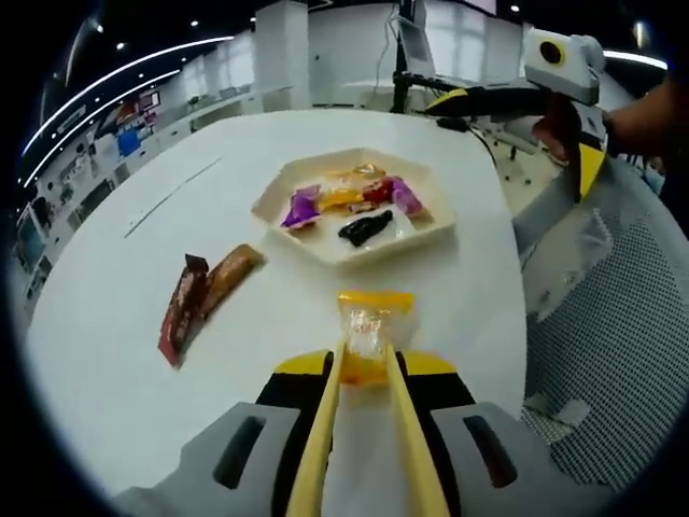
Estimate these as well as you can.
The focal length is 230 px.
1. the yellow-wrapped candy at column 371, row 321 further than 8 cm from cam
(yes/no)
yes
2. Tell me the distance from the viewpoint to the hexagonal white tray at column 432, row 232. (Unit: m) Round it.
0.19
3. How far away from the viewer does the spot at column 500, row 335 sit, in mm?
150
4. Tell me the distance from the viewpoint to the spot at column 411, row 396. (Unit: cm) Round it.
7
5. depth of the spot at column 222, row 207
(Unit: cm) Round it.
27
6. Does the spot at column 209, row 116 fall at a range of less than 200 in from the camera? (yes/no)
yes
